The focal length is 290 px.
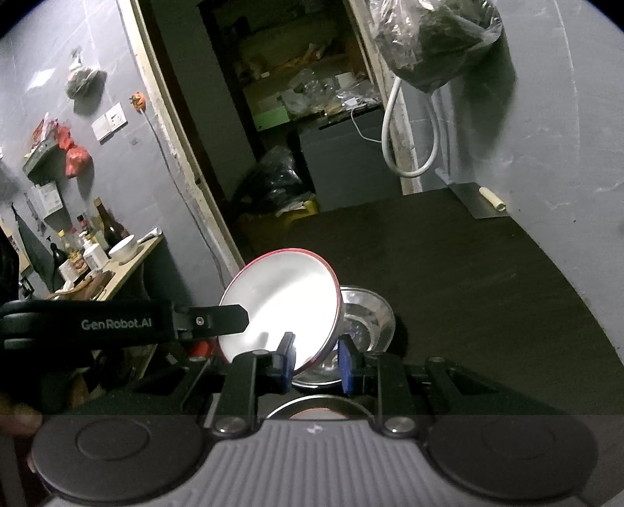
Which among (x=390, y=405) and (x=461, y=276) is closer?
(x=390, y=405)

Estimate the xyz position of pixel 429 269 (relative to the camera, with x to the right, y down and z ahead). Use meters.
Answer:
(0.177, -0.001, 0.430)

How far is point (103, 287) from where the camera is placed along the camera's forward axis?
78.1 cm

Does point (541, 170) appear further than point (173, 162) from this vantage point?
No

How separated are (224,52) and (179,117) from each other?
4.240ft

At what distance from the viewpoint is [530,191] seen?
0.375 meters

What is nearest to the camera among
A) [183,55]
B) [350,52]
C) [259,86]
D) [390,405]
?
[390,405]

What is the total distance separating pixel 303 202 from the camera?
1812mm

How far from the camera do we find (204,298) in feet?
4.008

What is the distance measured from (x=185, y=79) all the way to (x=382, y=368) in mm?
1963

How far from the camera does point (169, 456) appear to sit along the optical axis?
41 millimetres

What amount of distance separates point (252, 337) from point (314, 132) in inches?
46.47

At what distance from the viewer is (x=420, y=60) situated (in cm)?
37.3

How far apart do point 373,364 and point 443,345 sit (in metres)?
0.261

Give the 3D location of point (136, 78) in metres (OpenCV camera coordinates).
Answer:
(-0.624, -0.663, 0.694)

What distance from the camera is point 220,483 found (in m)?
0.037

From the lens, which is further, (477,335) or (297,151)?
(297,151)

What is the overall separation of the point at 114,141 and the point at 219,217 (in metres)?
0.537

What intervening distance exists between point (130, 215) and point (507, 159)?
1245 mm

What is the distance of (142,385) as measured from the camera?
6.7cm

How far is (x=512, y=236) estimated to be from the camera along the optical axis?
42.5cm

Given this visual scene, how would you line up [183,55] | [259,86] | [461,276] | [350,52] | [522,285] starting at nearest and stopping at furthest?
[522,285]
[461,276]
[183,55]
[350,52]
[259,86]

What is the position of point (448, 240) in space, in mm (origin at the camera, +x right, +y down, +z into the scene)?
(235, -53, 475)
